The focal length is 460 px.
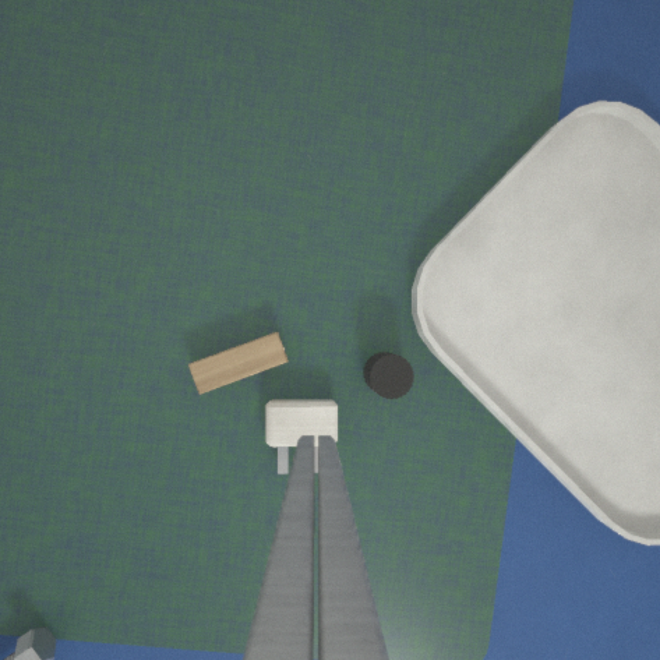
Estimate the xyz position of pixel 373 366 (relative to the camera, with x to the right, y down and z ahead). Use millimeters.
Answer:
(25, 21, 264)

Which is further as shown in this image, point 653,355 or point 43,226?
point 653,355

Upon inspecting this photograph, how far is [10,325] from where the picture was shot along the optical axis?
0.868 ft

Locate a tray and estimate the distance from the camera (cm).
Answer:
[592, 317], 29.8 cm

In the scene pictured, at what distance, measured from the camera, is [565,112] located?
11.75 inches

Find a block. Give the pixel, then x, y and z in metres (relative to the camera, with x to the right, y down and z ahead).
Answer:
(237, 363), at (-0.054, 0.019, 0.267)

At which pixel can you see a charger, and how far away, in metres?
(296, 423), 0.269 metres

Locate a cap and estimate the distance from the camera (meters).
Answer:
[388, 374], 0.265 meters

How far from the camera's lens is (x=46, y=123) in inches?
10.42

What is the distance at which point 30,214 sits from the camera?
264mm

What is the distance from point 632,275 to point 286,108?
9.68 inches

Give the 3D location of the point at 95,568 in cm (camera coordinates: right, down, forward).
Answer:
(-13.8, 14.0, 27.2)

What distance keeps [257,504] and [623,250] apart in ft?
0.926

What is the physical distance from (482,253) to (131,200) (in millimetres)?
216

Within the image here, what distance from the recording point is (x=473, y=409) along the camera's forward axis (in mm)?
294

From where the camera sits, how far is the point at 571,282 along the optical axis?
0.296m

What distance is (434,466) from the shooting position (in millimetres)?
292

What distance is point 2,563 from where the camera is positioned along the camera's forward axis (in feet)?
0.873

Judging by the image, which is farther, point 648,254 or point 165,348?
point 648,254

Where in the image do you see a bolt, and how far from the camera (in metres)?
(24,659), 0.251 metres

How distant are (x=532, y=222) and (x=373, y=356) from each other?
0.133 meters

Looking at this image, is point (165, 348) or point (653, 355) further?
point (653, 355)
